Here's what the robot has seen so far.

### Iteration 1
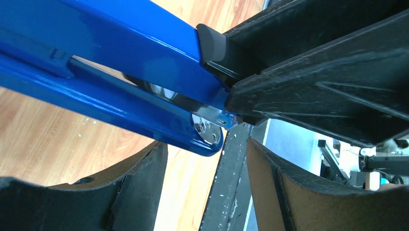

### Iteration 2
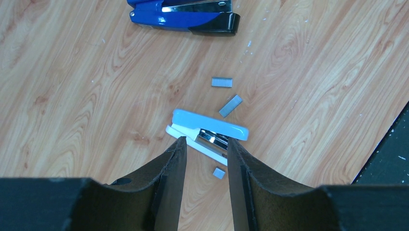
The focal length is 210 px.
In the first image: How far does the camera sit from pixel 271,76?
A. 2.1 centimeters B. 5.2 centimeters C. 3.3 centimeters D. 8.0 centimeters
D.
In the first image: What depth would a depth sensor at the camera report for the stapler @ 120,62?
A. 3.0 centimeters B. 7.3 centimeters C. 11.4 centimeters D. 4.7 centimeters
B.
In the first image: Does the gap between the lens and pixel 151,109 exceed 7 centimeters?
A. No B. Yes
B.
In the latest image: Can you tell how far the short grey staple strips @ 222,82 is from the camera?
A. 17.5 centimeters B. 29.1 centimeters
B.
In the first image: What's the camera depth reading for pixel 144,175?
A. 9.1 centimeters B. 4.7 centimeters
A.
